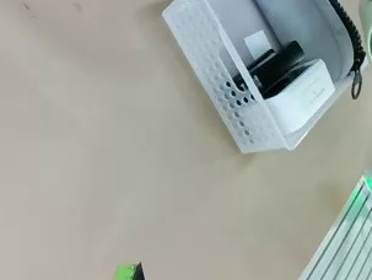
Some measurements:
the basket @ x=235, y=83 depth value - 48 cm.
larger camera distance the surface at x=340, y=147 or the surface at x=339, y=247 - The surface at x=339, y=247.
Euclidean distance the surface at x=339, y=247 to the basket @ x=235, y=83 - 53 cm.
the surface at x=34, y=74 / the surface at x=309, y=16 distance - 38 cm.
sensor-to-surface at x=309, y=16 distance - 58 cm.
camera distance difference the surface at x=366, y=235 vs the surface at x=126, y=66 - 46 cm.
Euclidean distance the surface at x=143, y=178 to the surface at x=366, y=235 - 68 cm.
